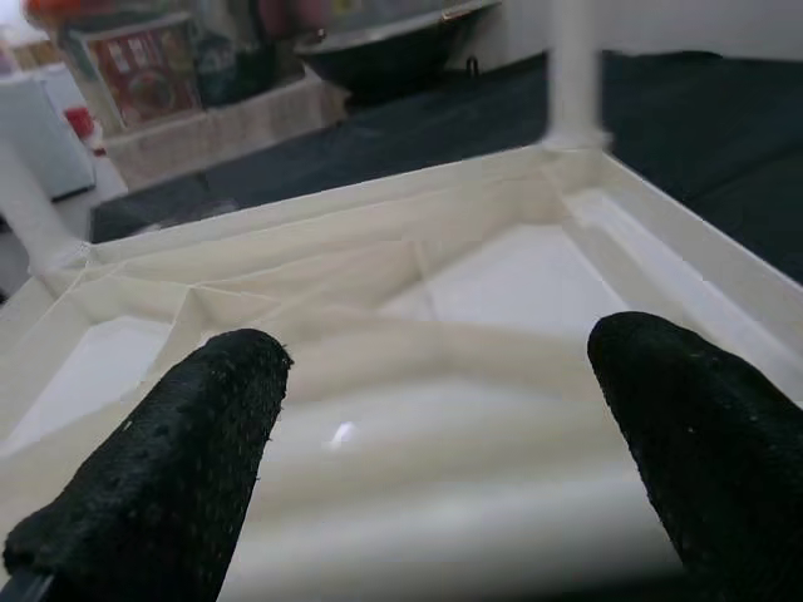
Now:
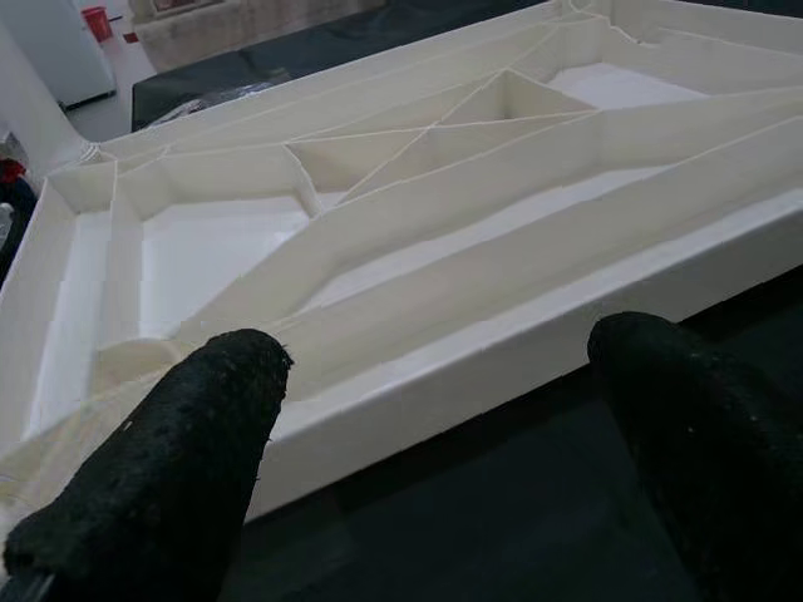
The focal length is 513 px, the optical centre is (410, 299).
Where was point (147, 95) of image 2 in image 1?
[104, 220]
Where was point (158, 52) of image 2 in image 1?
[127, 164]
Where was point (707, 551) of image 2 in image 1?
on the gripper
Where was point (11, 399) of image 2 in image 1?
out of view
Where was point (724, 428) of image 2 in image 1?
on the gripper
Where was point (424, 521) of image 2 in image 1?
out of view
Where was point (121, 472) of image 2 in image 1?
on the gripper
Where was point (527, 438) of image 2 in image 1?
out of view
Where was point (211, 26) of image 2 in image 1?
[178, 139]
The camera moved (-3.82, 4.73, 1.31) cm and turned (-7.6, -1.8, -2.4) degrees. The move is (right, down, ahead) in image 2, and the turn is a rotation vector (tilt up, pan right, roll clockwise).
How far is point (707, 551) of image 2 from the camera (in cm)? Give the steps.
Same point in image 1: it moves with the camera, so can't triangulate
Depth ≈ 6.7 cm
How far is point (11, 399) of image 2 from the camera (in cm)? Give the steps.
Same point in image 1: out of view, so can't triangulate
Depth ≈ 16.0 cm
